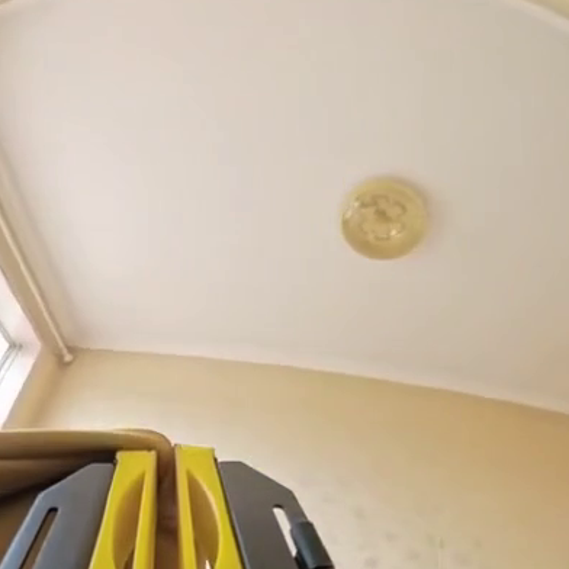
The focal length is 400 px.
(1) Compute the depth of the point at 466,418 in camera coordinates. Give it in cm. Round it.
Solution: Roughly 271cm from the viewpoint.
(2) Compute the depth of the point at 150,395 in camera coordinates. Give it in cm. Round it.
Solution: Roughly 273cm from the viewpoint.
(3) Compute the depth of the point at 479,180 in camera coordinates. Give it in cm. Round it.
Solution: Roughly 205cm from the viewpoint.
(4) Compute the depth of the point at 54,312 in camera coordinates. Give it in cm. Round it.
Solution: Roughly 287cm from the viewpoint.
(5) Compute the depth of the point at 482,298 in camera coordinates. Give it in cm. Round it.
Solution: Roughly 246cm from the viewpoint.
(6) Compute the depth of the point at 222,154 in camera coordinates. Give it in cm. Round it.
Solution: Roughly 215cm from the viewpoint.
